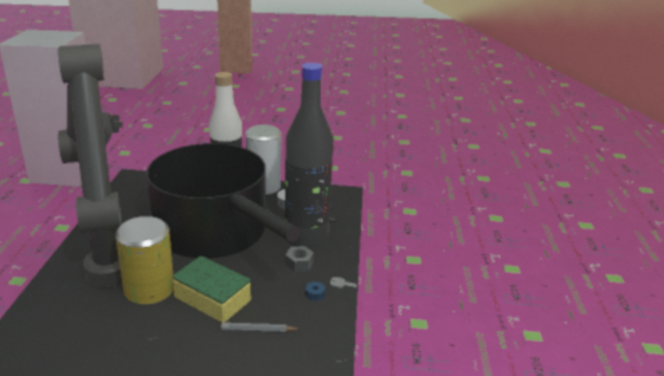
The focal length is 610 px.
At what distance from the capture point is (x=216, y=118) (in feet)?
3.536

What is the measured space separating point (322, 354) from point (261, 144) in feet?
1.425

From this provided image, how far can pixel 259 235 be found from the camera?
40.08 inches

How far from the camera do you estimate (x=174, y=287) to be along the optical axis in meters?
0.868

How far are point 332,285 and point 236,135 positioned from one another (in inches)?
13.62

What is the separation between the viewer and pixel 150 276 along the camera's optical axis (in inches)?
32.84

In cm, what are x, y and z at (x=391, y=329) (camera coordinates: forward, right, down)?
(185.3, 17.2, 42.5)

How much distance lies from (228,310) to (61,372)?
23.0cm

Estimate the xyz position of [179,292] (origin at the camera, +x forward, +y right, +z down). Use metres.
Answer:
(0.864, -0.222, 0.152)

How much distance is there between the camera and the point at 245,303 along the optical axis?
0.871m

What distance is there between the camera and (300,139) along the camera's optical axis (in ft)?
3.012

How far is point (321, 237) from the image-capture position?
1010mm

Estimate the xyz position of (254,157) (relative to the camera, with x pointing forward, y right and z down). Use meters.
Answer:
(1.052, -0.136, -0.054)

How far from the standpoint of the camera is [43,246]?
2.108 meters

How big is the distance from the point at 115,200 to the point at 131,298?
0.145m

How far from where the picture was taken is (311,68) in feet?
2.897
